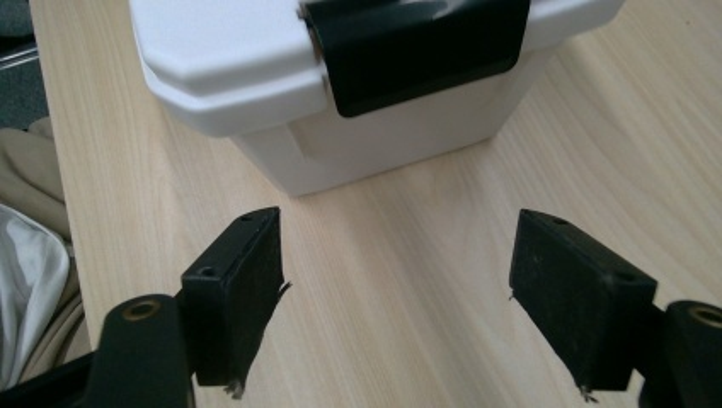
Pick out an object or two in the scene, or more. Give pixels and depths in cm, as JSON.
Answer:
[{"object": "glossy black latch", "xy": [418, 46], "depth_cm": 11.3}]

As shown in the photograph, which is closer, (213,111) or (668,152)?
(213,111)

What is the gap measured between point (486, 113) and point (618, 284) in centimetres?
15.7

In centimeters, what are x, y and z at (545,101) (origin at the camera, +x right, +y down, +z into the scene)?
(13.3, -7.5, 26.3)

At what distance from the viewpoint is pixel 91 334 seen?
23.2cm

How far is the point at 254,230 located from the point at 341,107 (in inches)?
2.15

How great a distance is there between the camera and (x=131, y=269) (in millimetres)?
242

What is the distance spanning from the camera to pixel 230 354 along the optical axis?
7.1cm

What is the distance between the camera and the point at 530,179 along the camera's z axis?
24.8 cm

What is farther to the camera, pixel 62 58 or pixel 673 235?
pixel 62 58

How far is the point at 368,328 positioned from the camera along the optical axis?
226 millimetres

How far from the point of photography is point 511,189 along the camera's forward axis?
24.7cm

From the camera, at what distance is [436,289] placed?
0.23m

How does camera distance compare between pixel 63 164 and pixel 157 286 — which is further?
pixel 63 164

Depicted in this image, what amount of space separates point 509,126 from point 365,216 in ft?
0.40

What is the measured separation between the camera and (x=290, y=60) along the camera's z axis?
109mm

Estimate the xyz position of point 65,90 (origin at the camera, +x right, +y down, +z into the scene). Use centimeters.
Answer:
(-22.6, -8.8, 28.1)

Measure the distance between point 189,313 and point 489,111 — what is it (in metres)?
0.19
